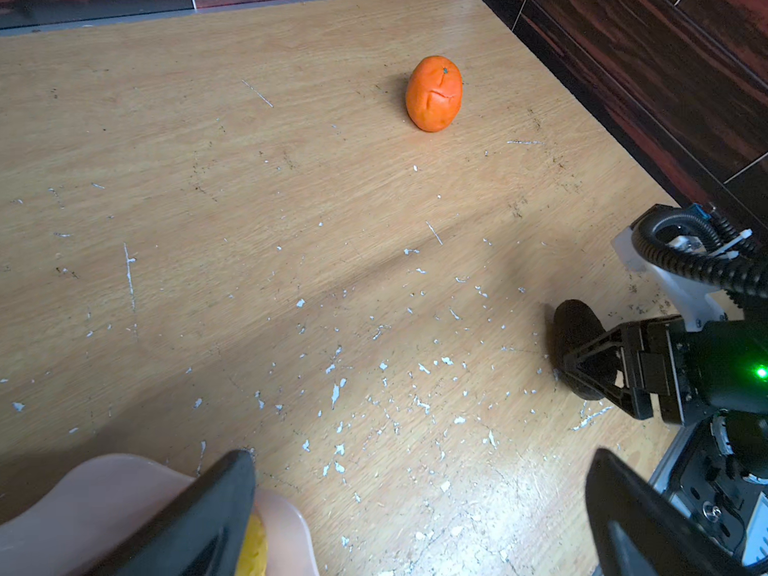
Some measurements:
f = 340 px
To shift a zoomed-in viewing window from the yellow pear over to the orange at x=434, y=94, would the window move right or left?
right
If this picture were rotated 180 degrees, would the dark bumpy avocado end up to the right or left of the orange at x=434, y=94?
left
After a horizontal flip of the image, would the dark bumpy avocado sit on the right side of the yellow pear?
no
